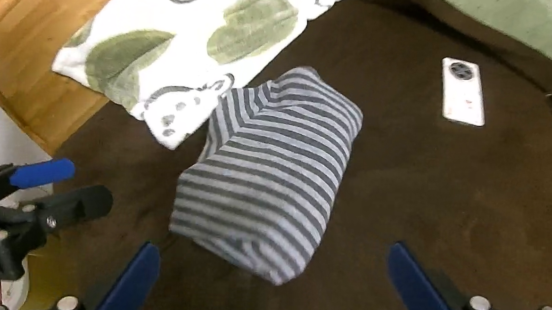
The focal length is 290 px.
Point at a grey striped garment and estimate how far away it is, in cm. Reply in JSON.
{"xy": [274, 176], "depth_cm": 34.1}
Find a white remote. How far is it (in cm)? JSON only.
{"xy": [463, 92], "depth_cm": 45.0}
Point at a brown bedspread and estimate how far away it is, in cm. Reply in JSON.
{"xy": [416, 224], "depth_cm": 36.5}
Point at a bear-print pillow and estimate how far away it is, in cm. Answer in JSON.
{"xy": [199, 7], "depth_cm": 59.8}
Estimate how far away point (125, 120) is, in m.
0.628
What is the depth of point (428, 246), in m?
0.344
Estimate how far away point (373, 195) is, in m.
0.405
